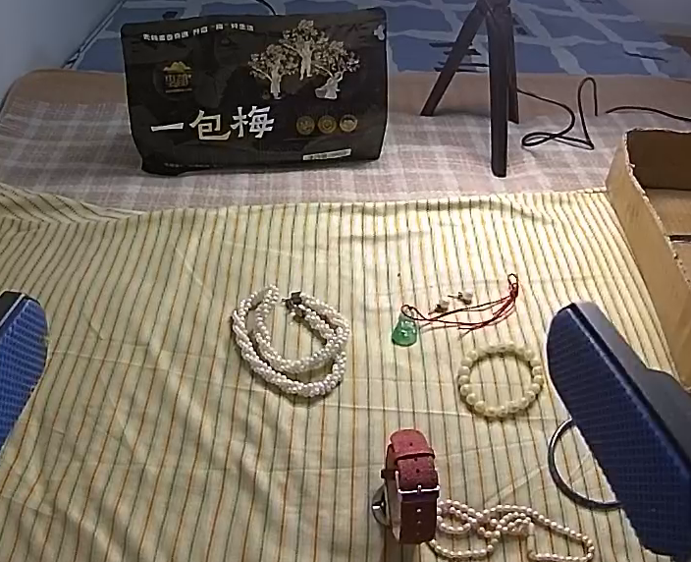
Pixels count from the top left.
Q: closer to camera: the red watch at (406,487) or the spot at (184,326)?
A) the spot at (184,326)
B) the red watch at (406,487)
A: B) the red watch at (406,487)
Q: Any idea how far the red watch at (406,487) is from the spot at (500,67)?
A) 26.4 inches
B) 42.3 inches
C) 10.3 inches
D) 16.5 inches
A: D) 16.5 inches
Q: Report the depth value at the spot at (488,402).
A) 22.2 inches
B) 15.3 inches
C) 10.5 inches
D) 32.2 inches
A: B) 15.3 inches
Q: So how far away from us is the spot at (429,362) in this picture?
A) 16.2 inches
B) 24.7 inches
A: A) 16.2 inches
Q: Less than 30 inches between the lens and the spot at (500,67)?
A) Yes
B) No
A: A) Yes
